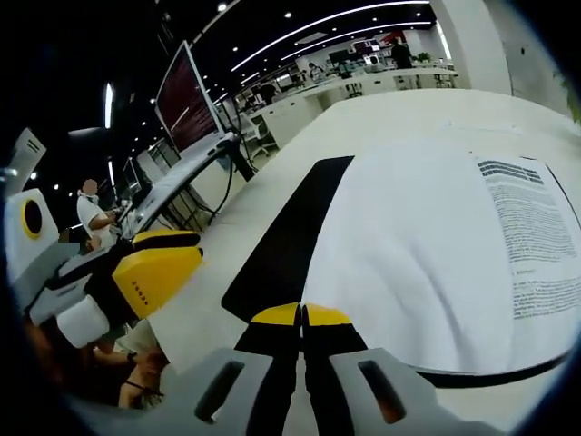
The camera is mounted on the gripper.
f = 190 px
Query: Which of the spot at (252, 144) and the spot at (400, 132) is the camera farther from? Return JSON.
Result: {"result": "spot at (252, 144)"}
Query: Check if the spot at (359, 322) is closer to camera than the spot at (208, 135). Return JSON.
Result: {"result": true}
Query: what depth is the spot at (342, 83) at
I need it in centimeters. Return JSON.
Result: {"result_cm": 189.2}
